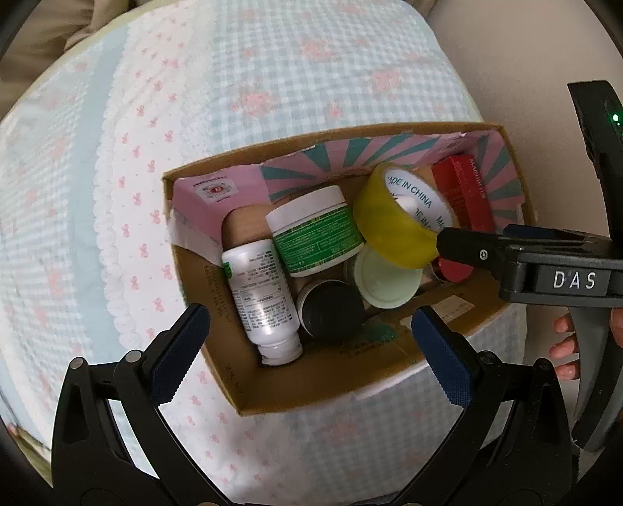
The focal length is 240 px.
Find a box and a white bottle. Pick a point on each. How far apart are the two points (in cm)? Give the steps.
Box: pixel (312, 393), depth: about 14.0 cm
White bottle: pixel (261, 296), depth: about 17.9 cm
Gap across the image: about 7.2 cm
Depth gap = 17.9 - 14.0 = 3.9 cm
Total distance = sqrt(gap across the image^2 + depth gap^2) = sqrt(7.2^2 + 3.9^2) = 8.2 cm
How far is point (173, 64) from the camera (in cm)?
22.7
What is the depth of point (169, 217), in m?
0.129
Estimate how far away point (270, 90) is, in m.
0.240
